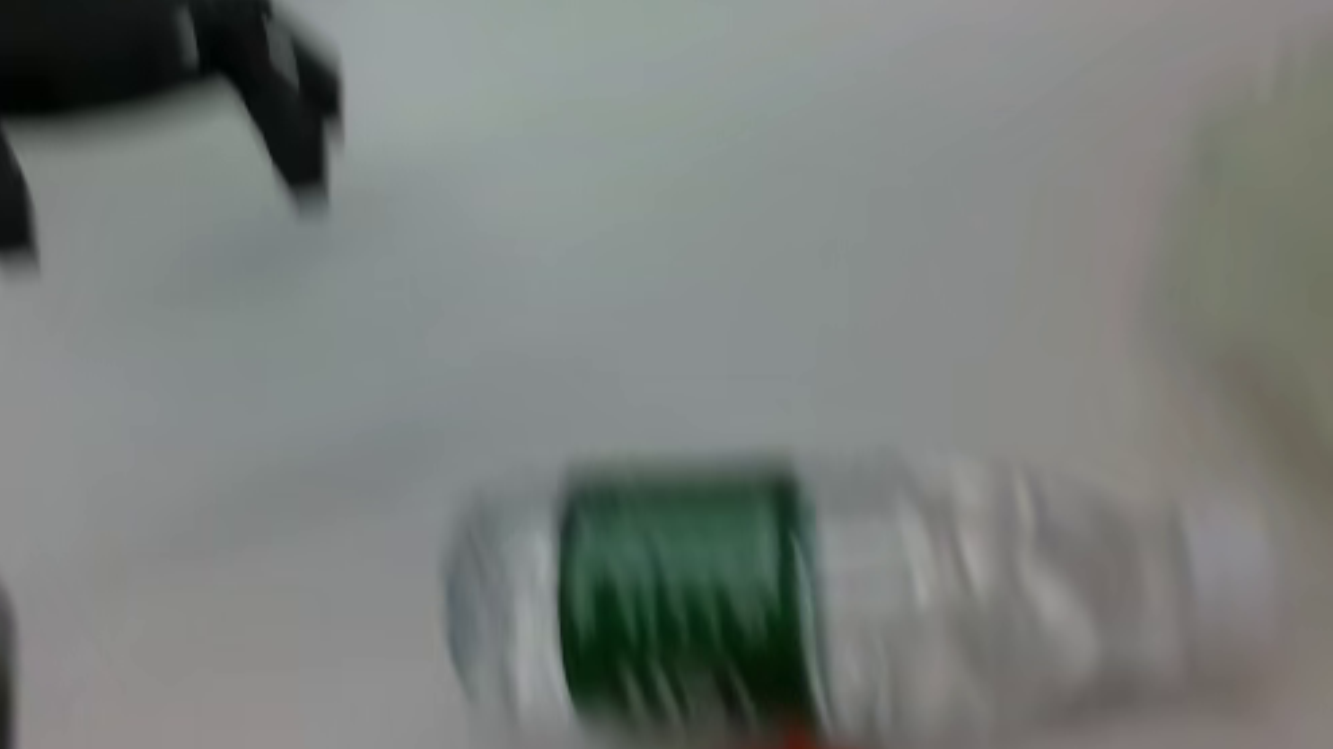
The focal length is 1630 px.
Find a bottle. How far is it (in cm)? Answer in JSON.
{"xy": [881, 602], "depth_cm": 35.6}
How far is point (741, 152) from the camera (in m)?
0.61
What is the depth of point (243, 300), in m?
0.62
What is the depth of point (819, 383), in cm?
49.4
